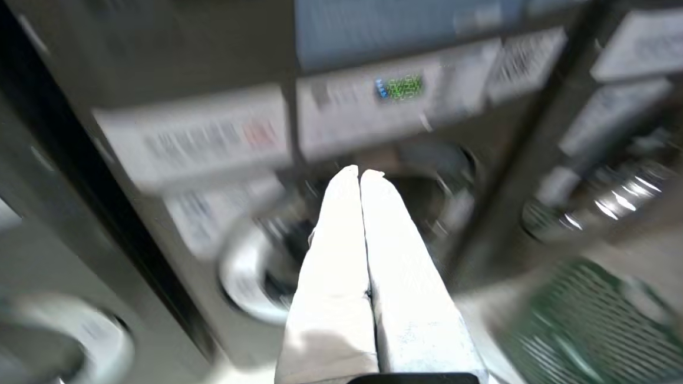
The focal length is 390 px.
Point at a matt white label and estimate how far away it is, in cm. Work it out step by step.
Location: (188, 139)
Opposite edges: (115, 152), (288, 127)
Apparent span = √((288 − 115)² + (152 − 127)²) = 175 px
True span ≈ 19.1 cm
Depth = focal length × true span / apparent span = 390 × 19.1 / 175 = 42.6 cm
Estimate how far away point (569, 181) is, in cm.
86.8
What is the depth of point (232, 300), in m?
0.766
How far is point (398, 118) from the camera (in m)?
0.521
